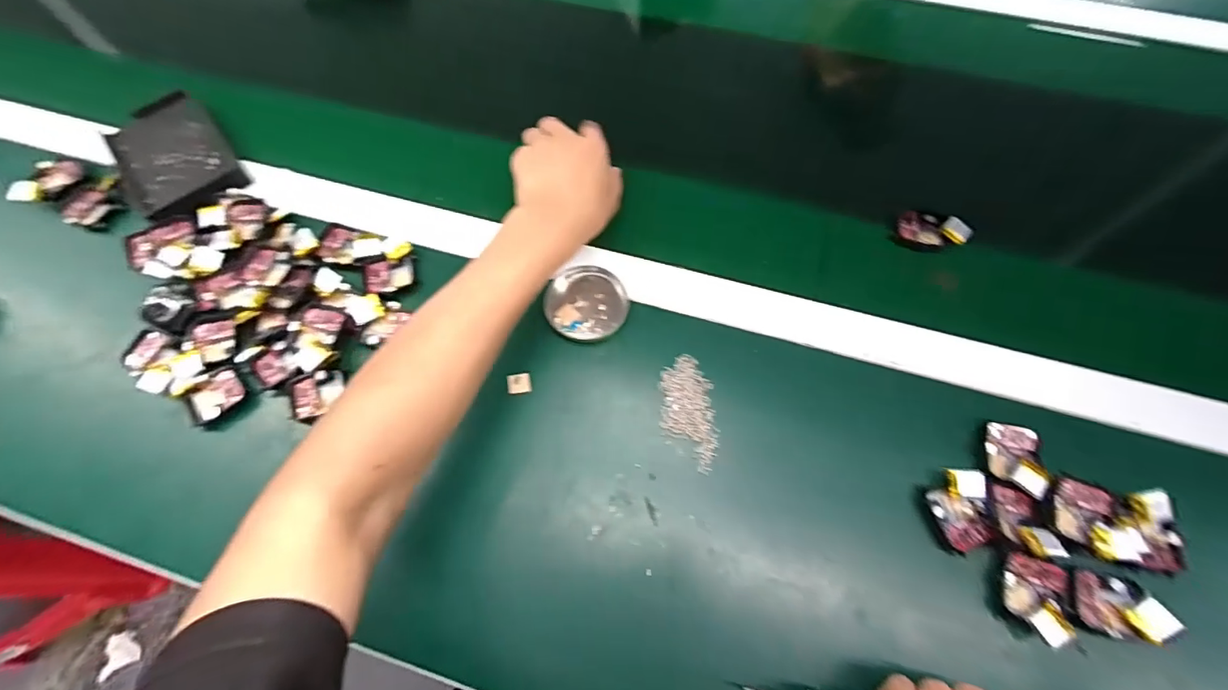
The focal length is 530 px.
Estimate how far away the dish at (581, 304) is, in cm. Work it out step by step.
Opposite edges: (543, 304), (630, 304)
Actual size ≈ 7.2 cm
Apparent size = 630 - 543 = 87 px
Depth = focal length * actual size / apparent size = 530 * 7.2 / 87 = 43.9 cm
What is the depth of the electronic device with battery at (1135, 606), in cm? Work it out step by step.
Opposite edges: (1073, 595), (1185, 627)
Actual size ≈ 7.6 cm
Apparent size = sqrt((1185 - 1073)^2 + (627 - 595)^2) = 116 px
Depth = focal length * actual size / apparent size = 530 * 7.6 / 116 = 34.7 cm
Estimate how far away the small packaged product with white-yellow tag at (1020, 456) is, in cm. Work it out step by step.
Opposite edges: (986, 423), (1042, 499)
Actual size ≈ 6.8 cm
Apparent size = sqrt((1042 - 986)^2 + (499 - 423)^2) = 94 px
Depth = focal length * actual size / apparent size = 530 * 6.8 / 94 = 38.3 cm
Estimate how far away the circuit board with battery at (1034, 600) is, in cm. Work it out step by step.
Opposite edges: (1053, 563), (1053, 649)
Actual size ≈ 5.6 cm
Apparent size = 649 - 563 = 86 px
Depth = focal length * actual size / apparent size = 530 * 5.6 / 86 = 34.5 cm
